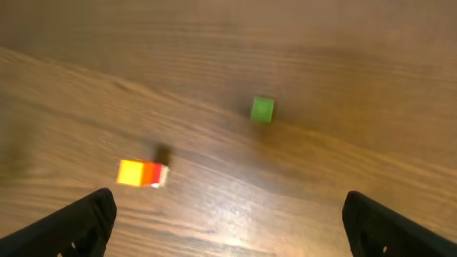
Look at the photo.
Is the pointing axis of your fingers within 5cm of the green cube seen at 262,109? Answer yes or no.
No.

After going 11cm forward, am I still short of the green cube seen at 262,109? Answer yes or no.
Yes.

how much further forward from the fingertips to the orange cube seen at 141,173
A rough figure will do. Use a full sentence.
Along where the gripper points, the separation between its tips and the orange cube seen at 141,173 is 13cm.

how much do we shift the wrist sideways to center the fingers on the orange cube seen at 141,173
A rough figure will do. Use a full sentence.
Seen from the wrist camera, the orange cube seen at 141,173 is offset from the fingertips by 11cm left.

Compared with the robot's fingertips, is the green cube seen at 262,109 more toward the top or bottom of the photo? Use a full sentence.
The green cube seen at 262,109 is closer to the top edge than the robot's fingertips.

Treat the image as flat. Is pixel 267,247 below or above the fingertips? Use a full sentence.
Pixel 267,247 appears below the fingertips in the image.

